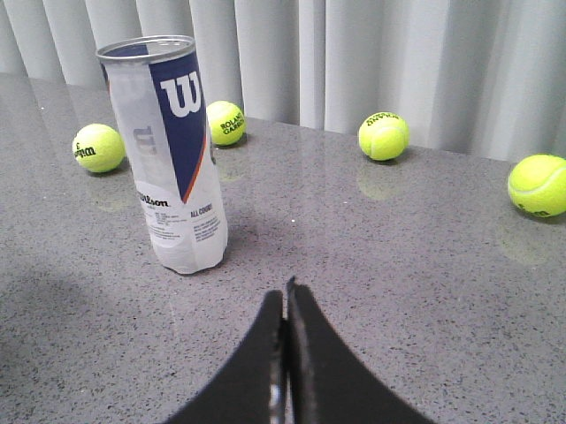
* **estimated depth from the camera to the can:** 0.309 metres
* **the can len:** 0.213 metres
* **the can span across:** 0.069 metres
